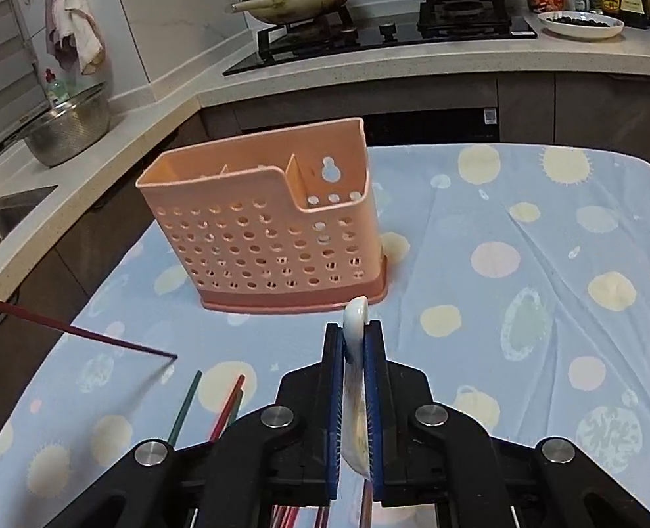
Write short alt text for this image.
A robot gripper holding a white utensil in front of a perforated holder on a kitchen table.
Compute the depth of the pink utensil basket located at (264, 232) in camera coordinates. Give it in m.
About 0.309m.
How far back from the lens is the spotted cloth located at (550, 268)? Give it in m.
About 0.324m.
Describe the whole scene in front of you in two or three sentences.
My gripper is holding a white utensil above a table covered with a light blue cloth printed with pale round shapes. An empty-looking pinkish-orange holder with many holes stands on the table, and several red and green sticks lie nearby. Behind the table is a kitchen counter with a gas stove, a metal colander and a plate of dark food.
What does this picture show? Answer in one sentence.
A black two-fingered gripper holds a white utensil upright over a patterned blue tablecloth in a kitchen, with a pinkish-orange perforated holder just beyond it.
